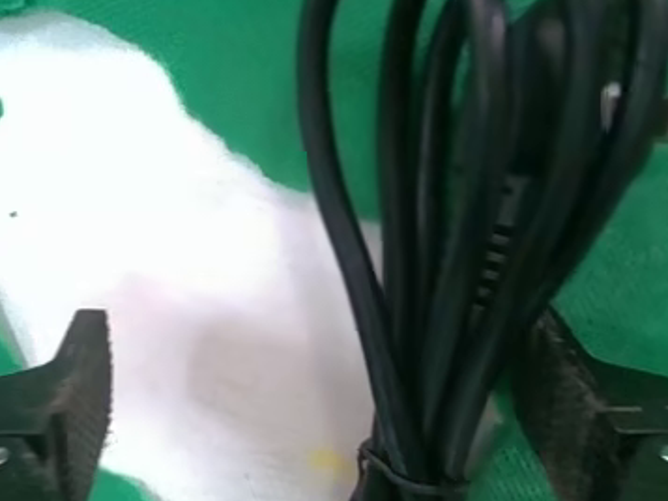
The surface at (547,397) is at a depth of 147 millimetres.
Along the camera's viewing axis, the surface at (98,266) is 182 millimetres out.
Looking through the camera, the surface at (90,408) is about 141 millimetres away.
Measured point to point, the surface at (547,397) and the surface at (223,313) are 71 millimetres apart.
